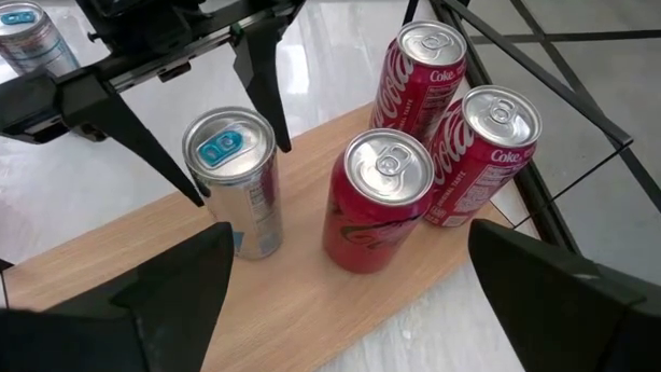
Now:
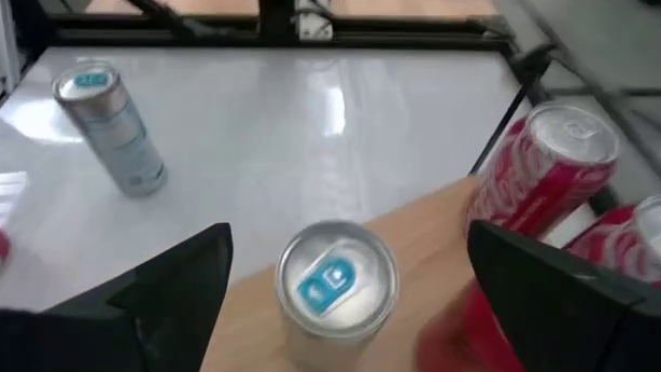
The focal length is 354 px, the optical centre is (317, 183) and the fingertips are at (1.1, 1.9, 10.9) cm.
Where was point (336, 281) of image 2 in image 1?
[227, 146]
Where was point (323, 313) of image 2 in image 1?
[216, 165]
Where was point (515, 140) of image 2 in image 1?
[389, 53]
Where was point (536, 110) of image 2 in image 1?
[406, 28]
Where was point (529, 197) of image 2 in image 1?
[402, 101]
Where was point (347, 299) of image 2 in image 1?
[236, 157]
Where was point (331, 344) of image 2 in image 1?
[224, 189]
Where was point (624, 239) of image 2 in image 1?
[455, 119]
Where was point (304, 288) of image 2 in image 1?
[202, 151]
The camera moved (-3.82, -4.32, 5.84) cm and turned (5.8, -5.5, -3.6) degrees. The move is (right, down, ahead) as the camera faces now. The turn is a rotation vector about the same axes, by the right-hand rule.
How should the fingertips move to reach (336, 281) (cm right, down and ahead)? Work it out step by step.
Same point in image 1: (227, 146)
Lens distortion: small
Corrected for the turn = (227, 146) rotated by (-5.8, 5.5, 3.6) degrees = (264, 178)
Disparity in y = 178 - 281 = -103 px
Pixels from centre = 178 - 183 = -5 px
Depth = (focal length * move down - pixels from centre * move ahead) / disparity = (354 * (-4.32) - (-5) * 5.84) / (-103) = (-1529.28 - (-29.2)) / (-103) = -1500.08 / (-103) = 14.6 cm
Right of the camera = (x - centre x) * depth / focal length = (336 - 317) * 14.6 / 354 = 0.8 cm
Down from the camera = (y - centre y) * depth / focal length = (281 - 183) * 14.6 / 354 = 4.0 cm
From the fingertips = (right, down, depth) - fingertips = (0.8, 4.0, 14.6) - (1.1, 1.9, 10.9) = (-0.3, 2.1, 3.7) cm
Between the fingers? no
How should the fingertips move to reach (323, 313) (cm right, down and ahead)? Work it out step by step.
Same point in image 1: (216, 165)
Lens distortion: small
Corrected for the turn = (216, 165) rotated by (-5.8, 5.5, 3.6) degrees = (252, 196)
Disparity in y = 196 - 313 = -117 px
Pixels from centre = 196 - 183 = 13 px
Depth = (focal length * move down - pixels from centre * move ahead) / disparity = (354 * (-4.32) - 13 * 5.84) / (-117) = (-1529.28 - 75.92) / (-117) = -1605.2 / (-117) = 13.7 cm
Right of the camera = (x - centre x) * depth / focal length = (323 - 317) * 13.7 / 354 = 0.2 cm
Down from the camera = (y - centre y) * depth / focal length = (313 - 183) * 13.7 / 354 = 5.0 cm
From the fingertips = (right, down, depth) - fingertips = (0.2, 5.0, 13.7) - (1.1, 1.9, 10.9) = (-0.9, 3.1, 2.8) cm
Between the fingers? no
